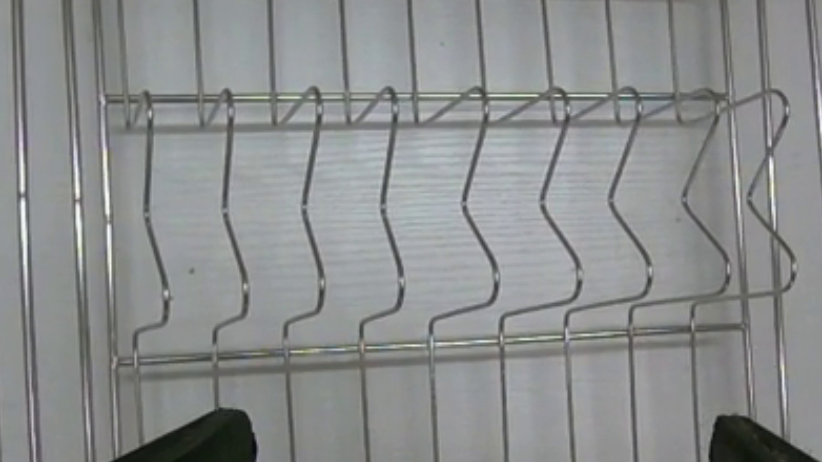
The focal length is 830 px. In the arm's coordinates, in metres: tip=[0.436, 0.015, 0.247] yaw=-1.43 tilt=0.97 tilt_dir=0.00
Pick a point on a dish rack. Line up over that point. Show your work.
Dish rack: at (448, 158)
Going straight down, the gripper lands at: (394, 413)
Gap right in the picture ≈ 0.024 m
Gap up in the picture ≈ 0.119 m
Picture right, in the arm's axes = (cos(yaw), sin(yaw)) = (cos(-1.43), sin(-1.43)) = (0.140, -0.990)
Picture up, in the arm's axes = (-sin(yaw), cos(yaw)) = (0.990, 0.140)
Move = gap right · picture right + gap up · picture up = 0.024 · (0.140, -0.990) + 0.119 · (0.990, 0.140) = (0.121, -0.007) m
Goal = tip + move = (0.436, 0.015) + (0.121, -0.007) = (0.557, 0.008) m
Length of the move = √(0.121² + (-0.007)²) = 0.121 m
Lined up to begin with (within 0.02 m)? 0.121 ≥ 0.02, so no
